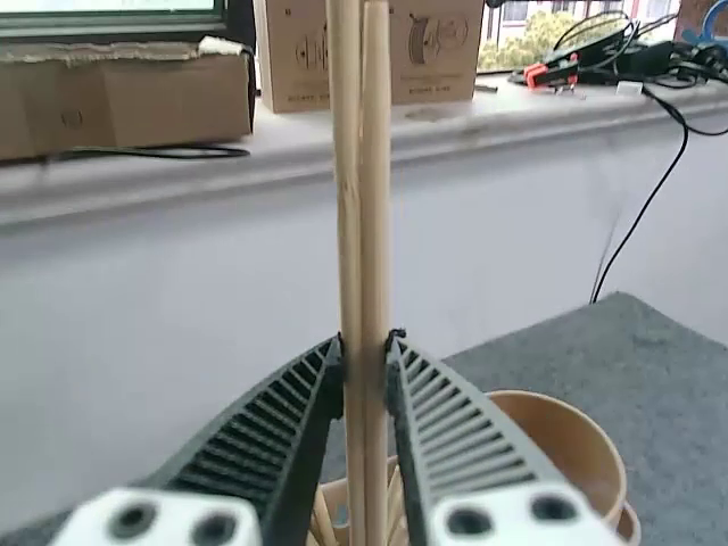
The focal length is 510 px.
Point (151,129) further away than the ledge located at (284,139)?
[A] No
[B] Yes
A
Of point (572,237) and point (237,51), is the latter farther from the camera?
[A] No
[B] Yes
A
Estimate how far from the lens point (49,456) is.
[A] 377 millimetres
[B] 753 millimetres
A
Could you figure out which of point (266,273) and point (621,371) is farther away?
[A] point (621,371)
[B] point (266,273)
A
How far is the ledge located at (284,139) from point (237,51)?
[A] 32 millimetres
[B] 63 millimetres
B
